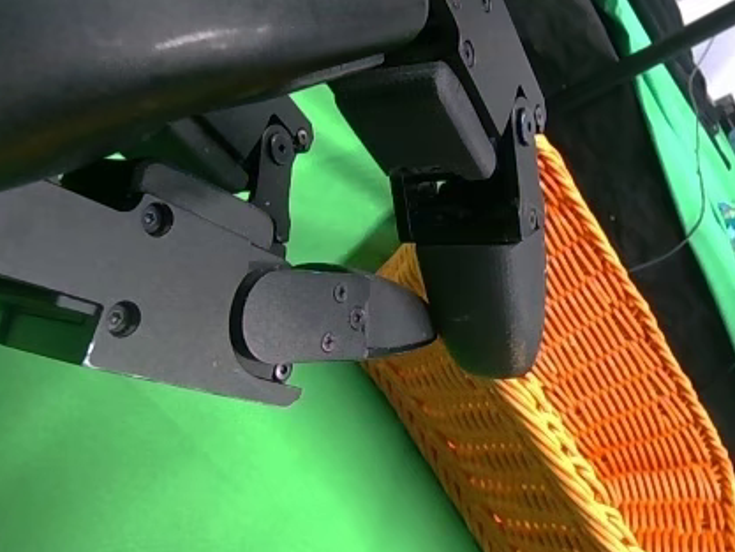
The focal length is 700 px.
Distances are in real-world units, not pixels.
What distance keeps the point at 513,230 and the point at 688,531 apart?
376mm

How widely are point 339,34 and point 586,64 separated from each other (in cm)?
76.9

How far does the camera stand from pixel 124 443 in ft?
0.76

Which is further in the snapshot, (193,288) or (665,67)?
(665,67)

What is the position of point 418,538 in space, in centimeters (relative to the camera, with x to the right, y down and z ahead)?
(2.4, 11.8, 32.0)

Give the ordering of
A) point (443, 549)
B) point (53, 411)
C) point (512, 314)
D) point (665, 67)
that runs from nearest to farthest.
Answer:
point (512, 314)
point (53, 411)
point (443, 549)
point (665, 67)

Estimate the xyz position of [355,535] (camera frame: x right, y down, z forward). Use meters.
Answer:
(-0.004, 0.105, 0.292)

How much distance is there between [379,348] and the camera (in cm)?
13.2

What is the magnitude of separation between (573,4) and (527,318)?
2.294ft

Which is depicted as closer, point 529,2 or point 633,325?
point 633,325

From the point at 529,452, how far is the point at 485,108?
203 millimetres

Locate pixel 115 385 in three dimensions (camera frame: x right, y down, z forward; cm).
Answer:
(-8.1, 3.5, 23.6)

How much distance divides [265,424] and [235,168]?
16.9 cm

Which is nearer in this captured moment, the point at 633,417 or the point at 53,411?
the point at 53,411

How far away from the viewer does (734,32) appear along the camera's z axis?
1.53m

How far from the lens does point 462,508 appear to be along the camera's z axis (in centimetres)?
34.4

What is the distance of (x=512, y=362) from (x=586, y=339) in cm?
31.4

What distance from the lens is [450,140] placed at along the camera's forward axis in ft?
0.37

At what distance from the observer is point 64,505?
211 mm

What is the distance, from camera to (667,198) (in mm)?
796

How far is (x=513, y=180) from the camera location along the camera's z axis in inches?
5.00

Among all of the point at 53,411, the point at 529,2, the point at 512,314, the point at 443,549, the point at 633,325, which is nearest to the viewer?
the point at 512,314

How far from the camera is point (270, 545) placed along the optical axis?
0.851 ft
